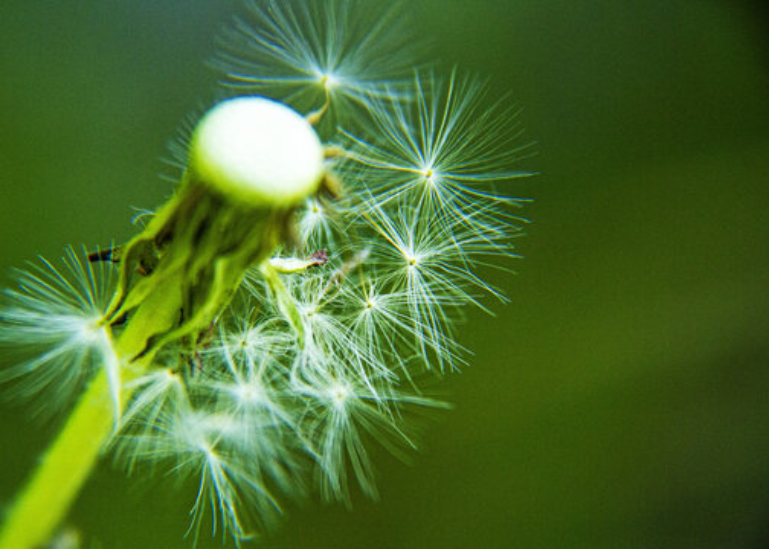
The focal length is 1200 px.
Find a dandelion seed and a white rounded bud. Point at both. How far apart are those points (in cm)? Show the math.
Dandelion seed: pixel (444, 154), depth ≈ 9.1 cm
White rounded bud: pixel (257, 153), depth ≈ 6.5 cm
Difference across the image ≈ 1.2 cm
Depth difference = 9.1 − 6.5 = 2.6 cm
Straight-line distance = √(difference across the image² + depth difference²) = √(1.2² + 2.6²) = 2.9 cm
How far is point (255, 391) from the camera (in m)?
0.088
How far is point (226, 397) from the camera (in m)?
0.089
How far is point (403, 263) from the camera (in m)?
0.088
